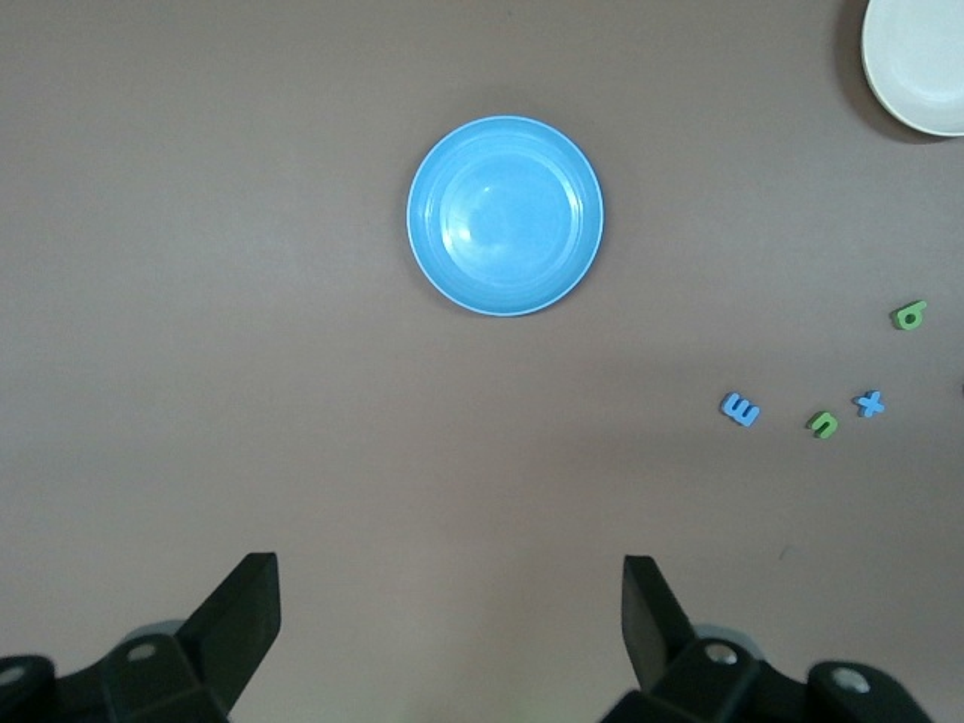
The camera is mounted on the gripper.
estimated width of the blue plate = 0.20 m
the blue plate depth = 0.61 m
